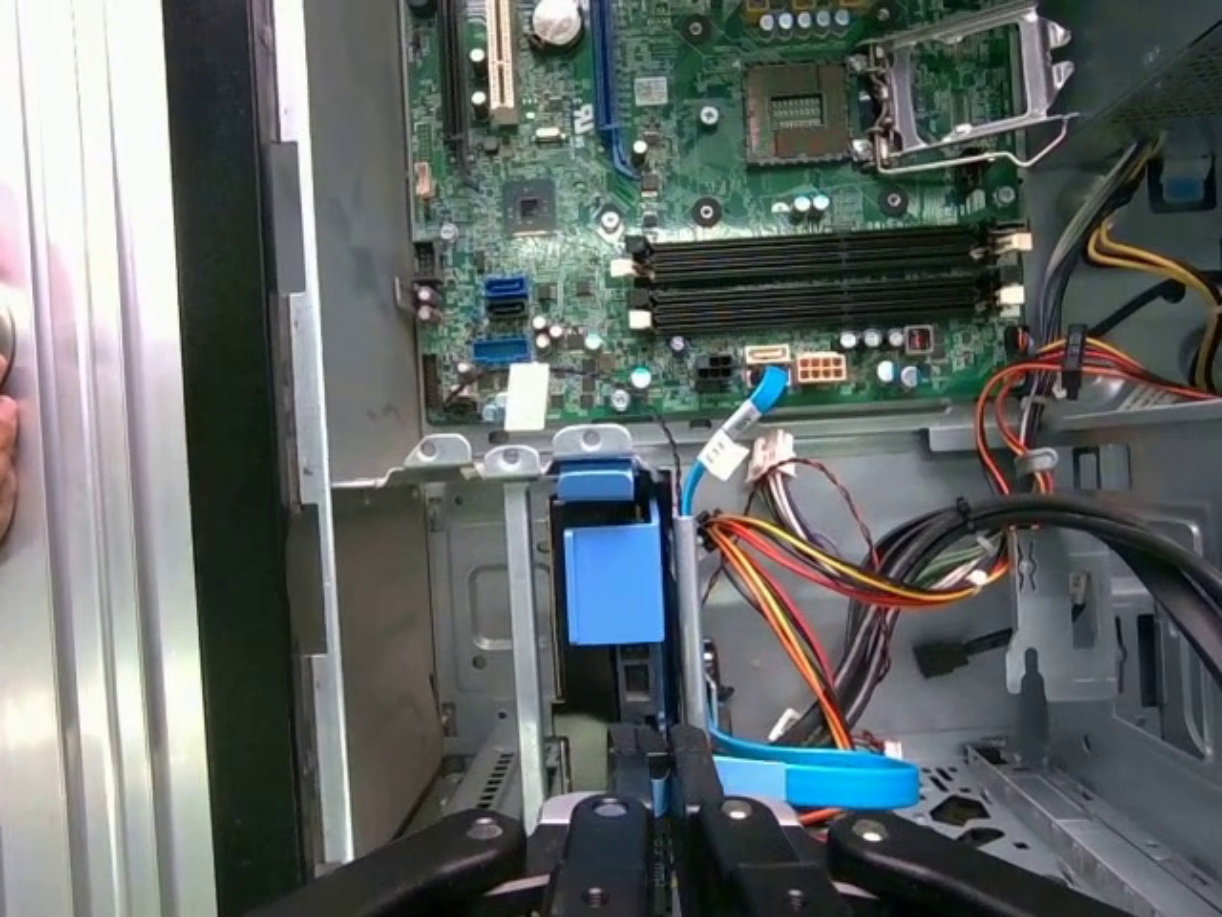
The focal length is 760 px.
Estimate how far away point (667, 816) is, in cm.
13.6
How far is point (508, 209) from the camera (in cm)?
30.6
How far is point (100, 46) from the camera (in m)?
0.331
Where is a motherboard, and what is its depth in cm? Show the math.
Position in the image: (659, 211)
Edge pixels: (413, 212), (1022, 212)
Size in the image = 1022 - 413 = 609 px
True size ≈ 24.6 cm
Distance = focal length * true size / size in the image = 760 * 24.6 / 609 = 30.7 cm
